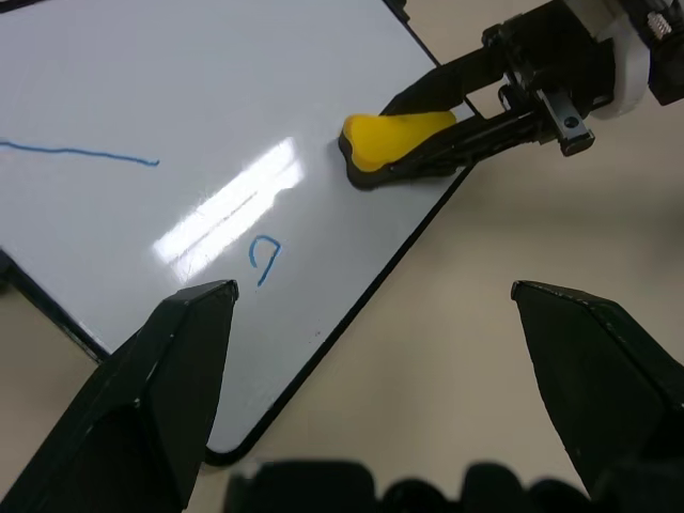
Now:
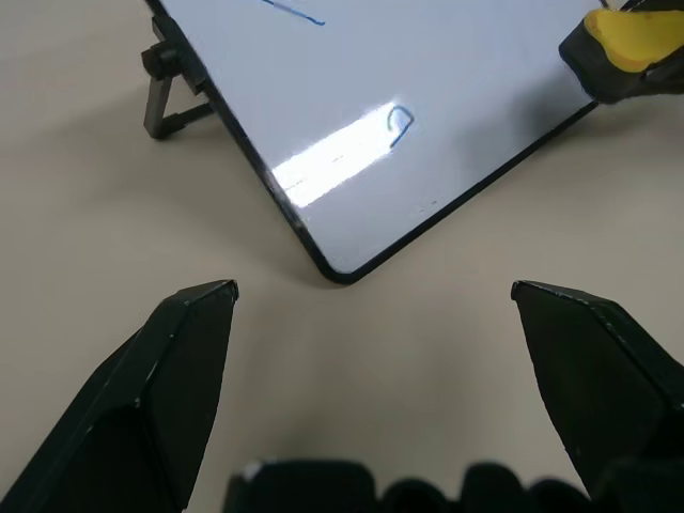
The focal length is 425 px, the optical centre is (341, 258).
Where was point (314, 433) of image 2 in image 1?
out of view
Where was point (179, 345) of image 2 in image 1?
on the gripper
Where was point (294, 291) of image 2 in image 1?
hidden
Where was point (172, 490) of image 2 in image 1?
on the gripper
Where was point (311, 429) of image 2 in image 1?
out of view
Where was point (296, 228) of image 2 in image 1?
hidden
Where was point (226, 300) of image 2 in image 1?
on the gripper
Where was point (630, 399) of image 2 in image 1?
on the gripper
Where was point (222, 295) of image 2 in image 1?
on the gripper
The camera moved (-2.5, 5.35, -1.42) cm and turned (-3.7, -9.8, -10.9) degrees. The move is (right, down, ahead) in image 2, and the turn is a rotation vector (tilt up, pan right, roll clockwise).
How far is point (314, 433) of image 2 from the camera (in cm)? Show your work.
Match in image 1: out of view, so can't triangulate
Depth by eye ~ 13.1 cm
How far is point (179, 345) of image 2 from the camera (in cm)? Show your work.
Match in image 1: it moves with the camera, so can't triangulate
Depth by eye ~ 6.8 cm
